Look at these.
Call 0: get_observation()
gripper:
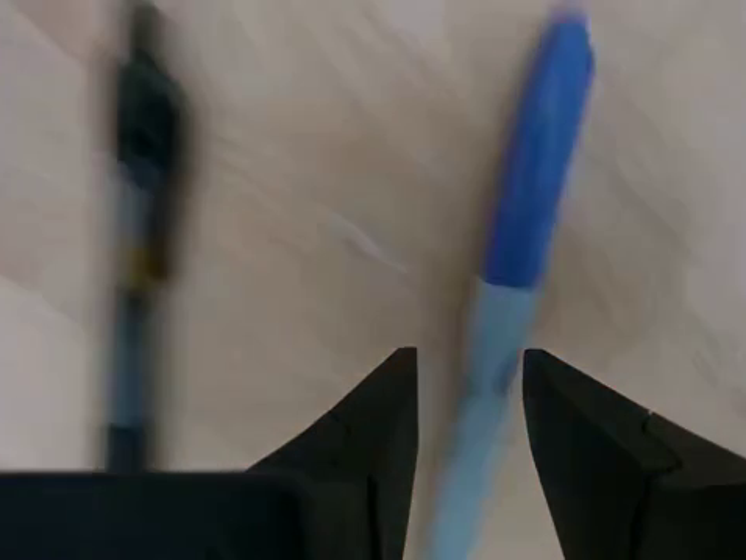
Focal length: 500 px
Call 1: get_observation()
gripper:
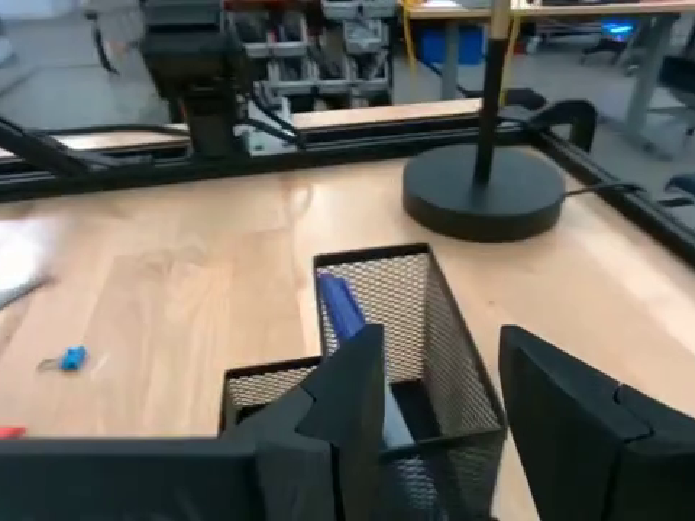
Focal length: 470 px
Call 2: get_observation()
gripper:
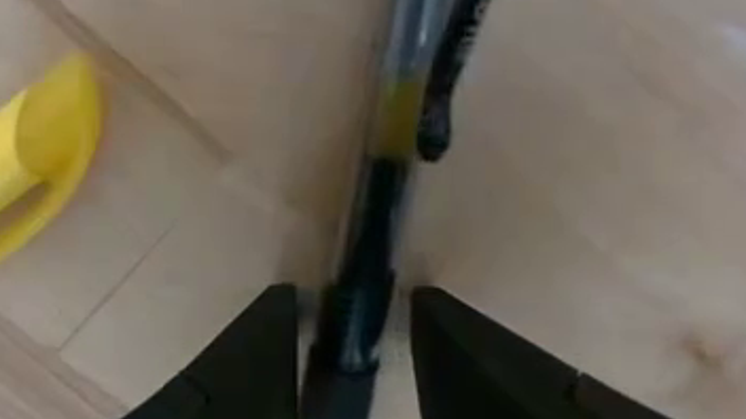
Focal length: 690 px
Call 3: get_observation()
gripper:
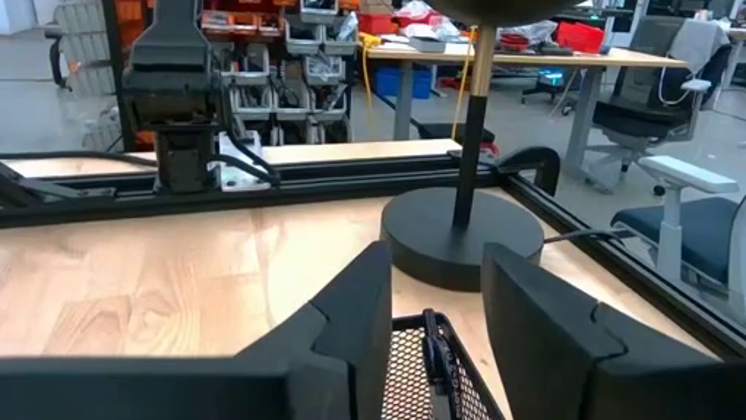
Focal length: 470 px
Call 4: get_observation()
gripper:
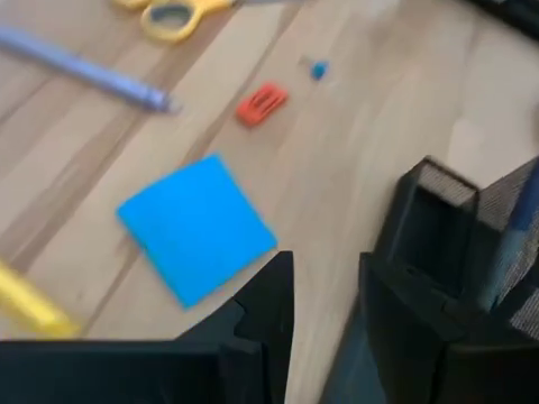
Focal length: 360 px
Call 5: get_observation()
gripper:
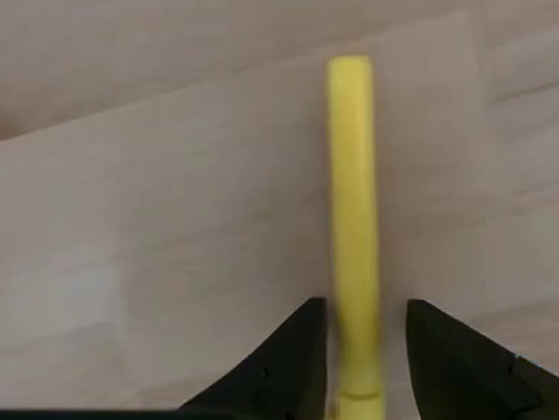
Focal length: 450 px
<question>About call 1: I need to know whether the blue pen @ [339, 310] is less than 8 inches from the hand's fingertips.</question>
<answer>Yes.</answer>
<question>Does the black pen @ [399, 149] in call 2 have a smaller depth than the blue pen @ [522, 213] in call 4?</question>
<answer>Yes.</answer>
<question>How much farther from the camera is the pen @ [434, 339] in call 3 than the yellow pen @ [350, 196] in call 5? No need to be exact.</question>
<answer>4 inches.</answer>
